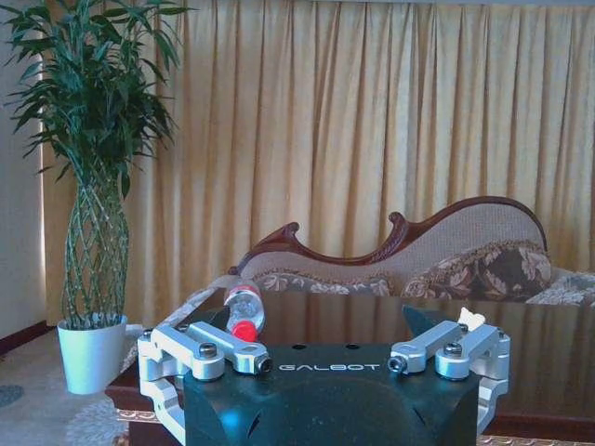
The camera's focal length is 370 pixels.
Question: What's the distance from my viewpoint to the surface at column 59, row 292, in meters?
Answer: approximately 2.548 meters

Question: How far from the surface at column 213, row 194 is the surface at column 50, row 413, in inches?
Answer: approximately 58.6 inches

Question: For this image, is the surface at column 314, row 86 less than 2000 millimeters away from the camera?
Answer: no

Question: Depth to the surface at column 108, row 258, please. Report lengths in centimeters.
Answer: approximately 195.1 centimeters

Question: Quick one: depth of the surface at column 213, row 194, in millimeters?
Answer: approximately 2522 millimeters

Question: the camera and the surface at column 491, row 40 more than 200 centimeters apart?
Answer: yes

